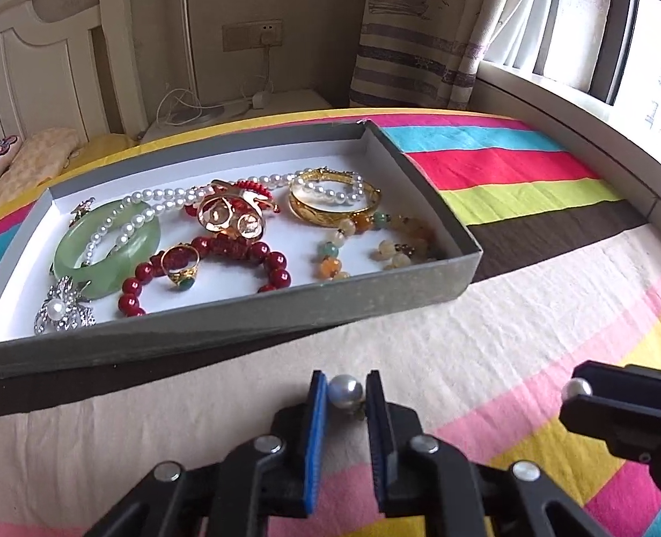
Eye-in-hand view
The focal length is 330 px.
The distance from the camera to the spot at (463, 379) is 5 inches.
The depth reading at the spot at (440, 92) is 21 inches.
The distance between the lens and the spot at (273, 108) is 31 inches.
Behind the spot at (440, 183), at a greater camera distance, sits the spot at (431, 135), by 3 inches.
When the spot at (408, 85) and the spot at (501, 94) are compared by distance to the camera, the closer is the spot at (501, 94).
